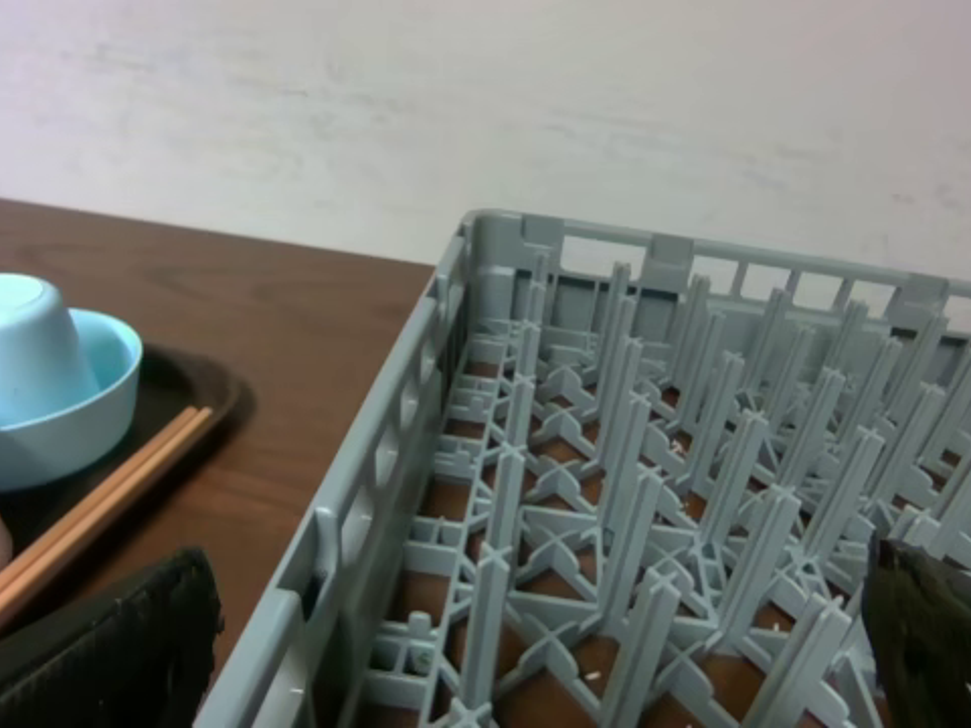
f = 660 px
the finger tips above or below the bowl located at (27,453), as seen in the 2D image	Below.
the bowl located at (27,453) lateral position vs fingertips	Left: 230 mm.
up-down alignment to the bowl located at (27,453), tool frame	Down: 91 mm.
